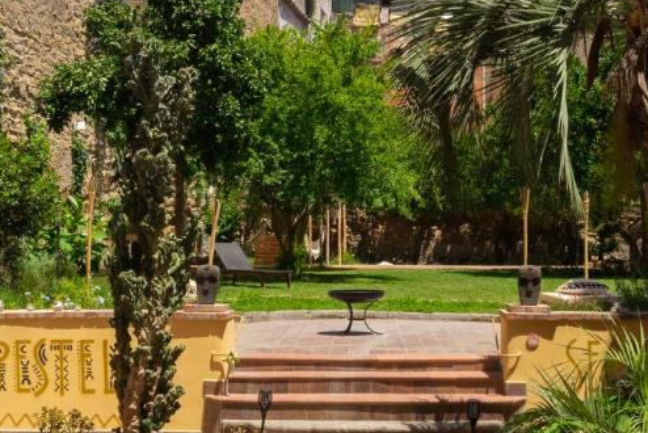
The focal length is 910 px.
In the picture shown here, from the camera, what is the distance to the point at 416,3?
7238 millimetres

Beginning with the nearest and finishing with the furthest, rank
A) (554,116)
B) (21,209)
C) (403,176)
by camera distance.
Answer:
(554,116)
(21,209)
(403,176)

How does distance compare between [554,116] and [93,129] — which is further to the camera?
[93,129]

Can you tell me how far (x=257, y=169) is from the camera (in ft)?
68.7

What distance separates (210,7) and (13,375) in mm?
10893

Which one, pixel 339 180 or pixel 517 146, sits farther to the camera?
pixel 339 180

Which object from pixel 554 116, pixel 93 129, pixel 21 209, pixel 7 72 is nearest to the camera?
pixel 554 116

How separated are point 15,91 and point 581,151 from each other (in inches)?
596

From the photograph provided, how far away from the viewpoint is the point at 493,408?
9.33m

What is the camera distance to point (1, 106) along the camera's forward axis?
53.5ft

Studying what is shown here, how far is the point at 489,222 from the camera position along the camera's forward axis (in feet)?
104

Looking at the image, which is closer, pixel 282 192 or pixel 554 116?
pixel 554 116

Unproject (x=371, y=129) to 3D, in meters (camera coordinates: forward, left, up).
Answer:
(21.70, -1.15, 2.08)

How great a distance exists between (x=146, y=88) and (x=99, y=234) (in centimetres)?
1019

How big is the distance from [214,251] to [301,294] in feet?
10.7

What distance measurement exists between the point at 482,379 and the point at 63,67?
11.4m

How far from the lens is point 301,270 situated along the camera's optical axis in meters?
23.5

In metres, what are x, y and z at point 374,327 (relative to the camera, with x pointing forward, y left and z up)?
(13.42, -0.75, -1.62)

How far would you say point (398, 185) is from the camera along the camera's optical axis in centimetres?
2360

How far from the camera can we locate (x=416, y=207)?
102 feet

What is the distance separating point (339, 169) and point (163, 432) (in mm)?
12996

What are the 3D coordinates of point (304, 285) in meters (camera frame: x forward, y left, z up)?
(20.22, 0.40, -1.51)

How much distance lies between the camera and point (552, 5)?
22.7 ft
